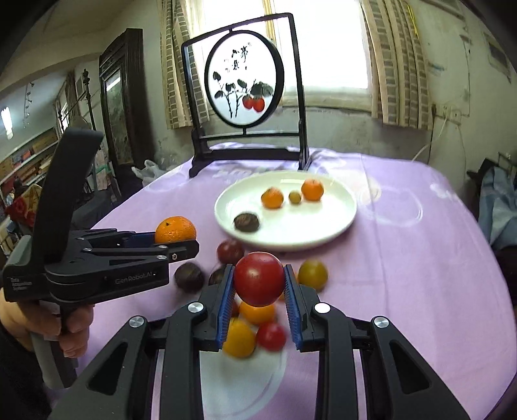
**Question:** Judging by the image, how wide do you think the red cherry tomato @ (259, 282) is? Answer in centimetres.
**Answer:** Around 2.8 centimetres, I'd say.

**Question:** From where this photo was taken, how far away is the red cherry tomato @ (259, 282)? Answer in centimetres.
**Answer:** Roughly 10.2 centimetres from the viewpoint.

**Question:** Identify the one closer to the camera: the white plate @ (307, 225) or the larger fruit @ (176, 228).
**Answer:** The larger fruit is nearer the lens.

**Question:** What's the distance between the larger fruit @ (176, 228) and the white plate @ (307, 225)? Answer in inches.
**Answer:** approx 8.6 inches

